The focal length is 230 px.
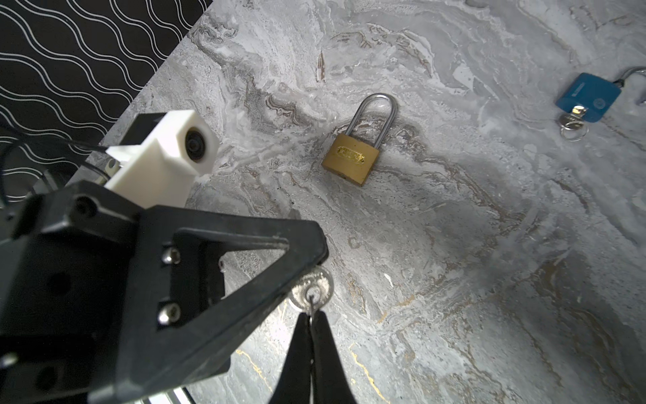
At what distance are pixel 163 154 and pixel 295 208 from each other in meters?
0.172

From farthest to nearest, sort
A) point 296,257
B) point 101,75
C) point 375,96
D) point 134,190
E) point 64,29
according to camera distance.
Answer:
point 101,75 → point 64,29 → point 375,96 → point 134,190 → point 296,257

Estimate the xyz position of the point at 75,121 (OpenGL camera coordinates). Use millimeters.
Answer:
(-445, 132, -425)

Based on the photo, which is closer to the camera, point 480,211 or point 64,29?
point 480,211

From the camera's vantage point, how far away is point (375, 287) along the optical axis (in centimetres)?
24.2

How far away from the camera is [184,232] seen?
0.098 m

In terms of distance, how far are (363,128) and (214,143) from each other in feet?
0.641

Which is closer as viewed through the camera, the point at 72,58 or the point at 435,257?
the point at 435,257

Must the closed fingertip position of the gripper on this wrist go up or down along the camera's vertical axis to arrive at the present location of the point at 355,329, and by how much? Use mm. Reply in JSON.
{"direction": "down", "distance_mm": 81}

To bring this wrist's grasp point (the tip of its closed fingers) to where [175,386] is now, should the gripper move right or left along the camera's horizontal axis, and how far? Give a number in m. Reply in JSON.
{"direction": "left", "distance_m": 0.045}

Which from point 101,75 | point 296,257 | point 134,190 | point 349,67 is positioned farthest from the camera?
point 101,75

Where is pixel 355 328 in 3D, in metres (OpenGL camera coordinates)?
(0.046, -0.129, -0.237)

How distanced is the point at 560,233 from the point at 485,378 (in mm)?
145

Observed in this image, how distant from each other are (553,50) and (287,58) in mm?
331

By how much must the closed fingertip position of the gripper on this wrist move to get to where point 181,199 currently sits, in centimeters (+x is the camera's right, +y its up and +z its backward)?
(-8.4, 4.8, -5.4)

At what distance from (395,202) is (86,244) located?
0.251 meters

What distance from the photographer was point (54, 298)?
0.071m

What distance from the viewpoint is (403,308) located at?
0.758 ft

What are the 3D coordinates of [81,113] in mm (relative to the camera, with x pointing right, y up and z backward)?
(-434, 147, -426)

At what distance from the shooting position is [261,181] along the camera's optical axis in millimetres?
310

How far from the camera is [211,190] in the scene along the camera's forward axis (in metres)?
0.327

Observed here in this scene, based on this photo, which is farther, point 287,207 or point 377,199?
point 287,207

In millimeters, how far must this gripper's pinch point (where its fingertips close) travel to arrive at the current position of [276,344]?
193

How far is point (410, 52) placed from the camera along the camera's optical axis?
0.992ft

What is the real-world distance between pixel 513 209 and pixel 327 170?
0.653ft

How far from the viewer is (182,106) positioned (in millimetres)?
385

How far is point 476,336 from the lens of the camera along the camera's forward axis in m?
0.211
